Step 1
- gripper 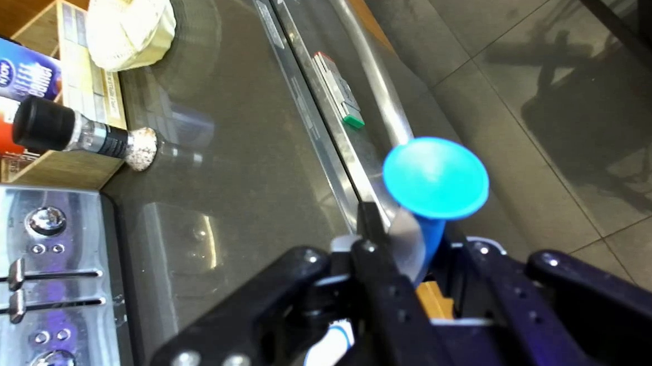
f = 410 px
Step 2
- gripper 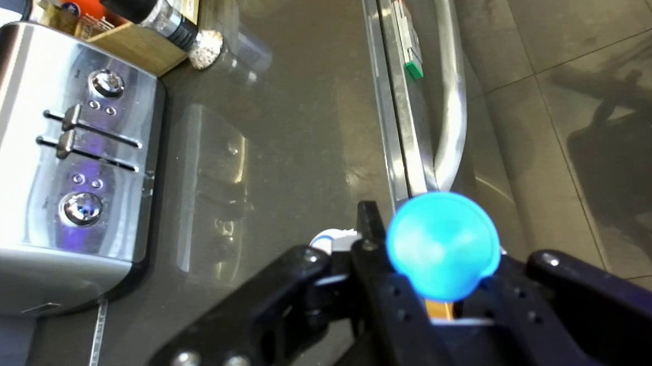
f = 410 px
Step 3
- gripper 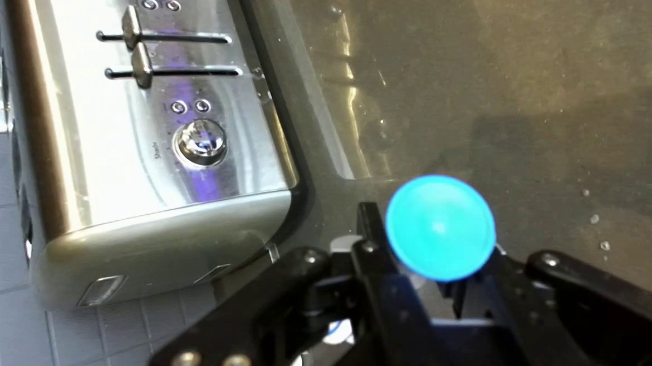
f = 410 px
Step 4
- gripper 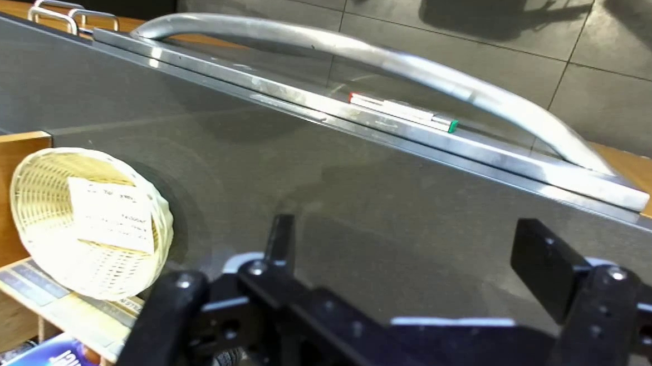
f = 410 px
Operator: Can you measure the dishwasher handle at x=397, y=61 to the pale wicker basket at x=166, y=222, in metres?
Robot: roughly 0.283 meters
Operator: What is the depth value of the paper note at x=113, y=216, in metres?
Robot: roughly 0.472 meters
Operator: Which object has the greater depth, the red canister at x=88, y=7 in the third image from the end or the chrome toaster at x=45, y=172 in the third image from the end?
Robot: the red canister
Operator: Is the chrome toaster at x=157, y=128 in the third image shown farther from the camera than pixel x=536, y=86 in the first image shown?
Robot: nope
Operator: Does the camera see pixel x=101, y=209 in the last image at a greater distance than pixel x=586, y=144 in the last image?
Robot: yep
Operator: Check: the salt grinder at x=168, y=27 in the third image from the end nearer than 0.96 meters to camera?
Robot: yep
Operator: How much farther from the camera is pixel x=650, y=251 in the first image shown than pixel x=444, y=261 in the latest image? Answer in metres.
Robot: 0.568 meters
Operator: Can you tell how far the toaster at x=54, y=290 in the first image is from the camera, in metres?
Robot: roughly 0.440 meters
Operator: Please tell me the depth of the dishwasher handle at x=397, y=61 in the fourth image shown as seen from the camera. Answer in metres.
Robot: roughly 0.397 meters
